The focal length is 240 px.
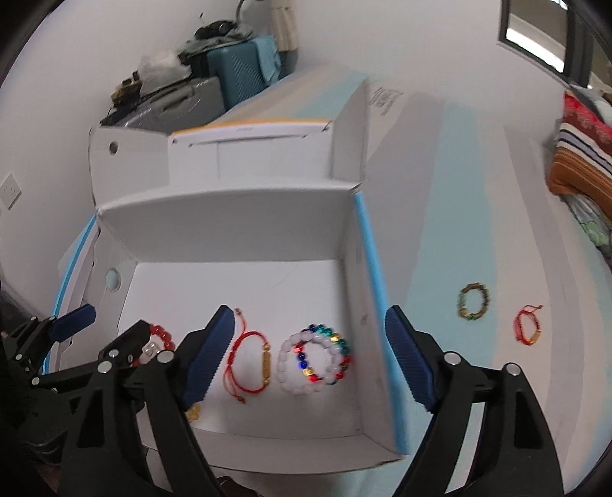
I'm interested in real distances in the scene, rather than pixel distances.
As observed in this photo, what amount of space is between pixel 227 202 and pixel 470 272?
350mm

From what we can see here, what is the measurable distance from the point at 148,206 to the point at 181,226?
1.97 inches

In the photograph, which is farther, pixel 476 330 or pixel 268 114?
pixel 268 114

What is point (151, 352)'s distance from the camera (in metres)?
0.222

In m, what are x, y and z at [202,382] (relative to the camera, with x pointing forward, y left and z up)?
(0.070, 0.041, -0.049)

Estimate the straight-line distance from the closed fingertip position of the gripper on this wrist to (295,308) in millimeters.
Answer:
150

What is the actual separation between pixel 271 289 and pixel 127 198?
23.1 cm

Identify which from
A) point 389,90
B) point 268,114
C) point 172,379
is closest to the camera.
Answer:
point 172,379

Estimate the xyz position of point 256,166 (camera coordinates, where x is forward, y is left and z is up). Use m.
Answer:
(0.426, 0.107, 0.160)

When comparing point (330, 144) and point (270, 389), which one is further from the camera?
point (330, 144)

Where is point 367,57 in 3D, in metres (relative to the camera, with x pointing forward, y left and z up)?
(0.817, -0.259, 0.909)

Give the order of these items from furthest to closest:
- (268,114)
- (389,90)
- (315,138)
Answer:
(389,90) > (268,114) > (315,138)

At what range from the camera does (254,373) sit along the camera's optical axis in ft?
0.737

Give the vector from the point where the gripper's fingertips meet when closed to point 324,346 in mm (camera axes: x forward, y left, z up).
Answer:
(116, -12, -72)

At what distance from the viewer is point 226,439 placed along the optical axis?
0.584ft

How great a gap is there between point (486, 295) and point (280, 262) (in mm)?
306

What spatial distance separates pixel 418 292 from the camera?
11.23 inches

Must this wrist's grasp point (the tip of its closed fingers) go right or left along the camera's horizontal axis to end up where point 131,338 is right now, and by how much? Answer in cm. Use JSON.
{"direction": "left", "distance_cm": 11.9}

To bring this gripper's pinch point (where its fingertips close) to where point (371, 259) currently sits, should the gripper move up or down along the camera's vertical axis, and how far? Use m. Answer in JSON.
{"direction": "up", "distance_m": 0.029}

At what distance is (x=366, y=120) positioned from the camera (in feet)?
0.672

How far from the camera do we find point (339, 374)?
8.80 inches

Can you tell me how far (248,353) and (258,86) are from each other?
107.2 cm

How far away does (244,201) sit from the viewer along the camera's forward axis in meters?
0.232

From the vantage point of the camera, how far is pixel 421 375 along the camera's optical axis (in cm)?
6.9

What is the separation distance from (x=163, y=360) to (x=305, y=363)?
19.2cm

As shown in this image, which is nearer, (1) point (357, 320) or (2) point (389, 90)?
(1) point (357, 320)

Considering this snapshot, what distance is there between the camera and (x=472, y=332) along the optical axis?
0.800ft
